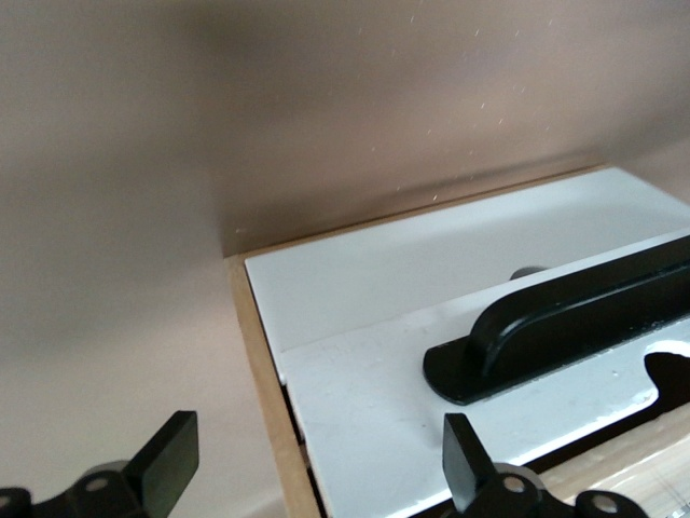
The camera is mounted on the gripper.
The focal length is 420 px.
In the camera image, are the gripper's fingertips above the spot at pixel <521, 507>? Yes.
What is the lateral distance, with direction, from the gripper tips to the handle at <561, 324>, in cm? Right 10.8 cm.
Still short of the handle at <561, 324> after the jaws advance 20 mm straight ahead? Yes.
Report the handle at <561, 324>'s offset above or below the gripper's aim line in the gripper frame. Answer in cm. Up 3.2 cm.
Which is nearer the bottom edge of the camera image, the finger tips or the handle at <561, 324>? The finger tips.
